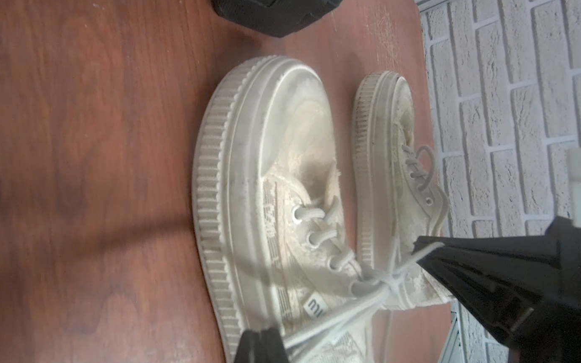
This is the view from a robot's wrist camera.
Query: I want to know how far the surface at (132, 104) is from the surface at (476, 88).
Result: 77.9cm
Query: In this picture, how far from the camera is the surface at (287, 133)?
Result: 15.5cm
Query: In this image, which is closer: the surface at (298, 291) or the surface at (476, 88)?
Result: the surface at (298, 291)
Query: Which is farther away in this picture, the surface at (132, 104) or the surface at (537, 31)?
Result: the surface at (537, 31)
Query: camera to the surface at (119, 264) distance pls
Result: 12.0cm
